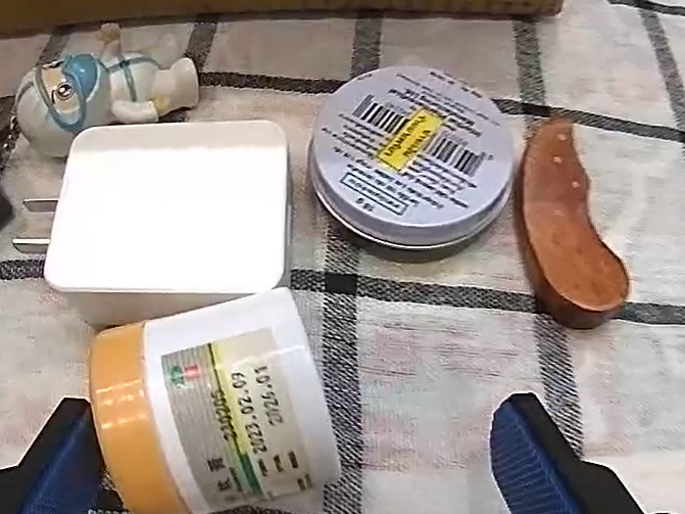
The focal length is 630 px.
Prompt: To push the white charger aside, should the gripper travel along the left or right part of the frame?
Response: Left.

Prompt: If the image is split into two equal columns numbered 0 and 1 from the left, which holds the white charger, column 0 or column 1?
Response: Column 0.

